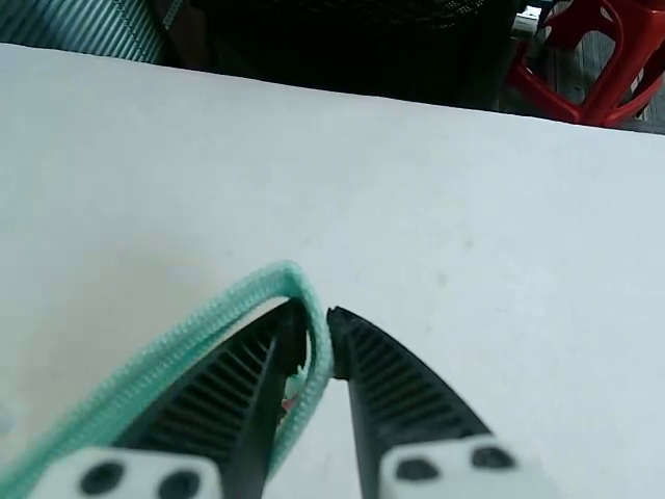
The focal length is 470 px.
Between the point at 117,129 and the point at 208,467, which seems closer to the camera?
the point at 208,467

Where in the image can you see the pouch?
(198, 326)

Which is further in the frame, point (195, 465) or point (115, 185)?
point (115, 185)

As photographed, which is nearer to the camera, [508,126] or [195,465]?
[195,465]

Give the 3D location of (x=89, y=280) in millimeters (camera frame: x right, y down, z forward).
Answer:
(-152, 24, 305)

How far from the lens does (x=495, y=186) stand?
1.007 feet

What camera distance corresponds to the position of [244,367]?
0.106 metres

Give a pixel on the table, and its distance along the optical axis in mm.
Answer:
[468,207], 305 mm

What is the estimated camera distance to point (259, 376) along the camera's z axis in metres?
0.104

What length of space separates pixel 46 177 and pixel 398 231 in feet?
0.793

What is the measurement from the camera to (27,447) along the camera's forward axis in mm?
276

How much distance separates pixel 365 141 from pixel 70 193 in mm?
203

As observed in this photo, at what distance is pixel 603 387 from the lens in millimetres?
278

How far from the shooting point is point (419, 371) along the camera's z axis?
0.103m

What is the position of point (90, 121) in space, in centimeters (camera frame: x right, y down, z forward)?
(-16.6, -8.5, 33.3)

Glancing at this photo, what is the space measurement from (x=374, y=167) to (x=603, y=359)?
0.181 meters

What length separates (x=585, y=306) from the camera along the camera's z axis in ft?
0.947

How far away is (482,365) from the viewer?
11.13 inches

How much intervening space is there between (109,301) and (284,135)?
15.7 cm
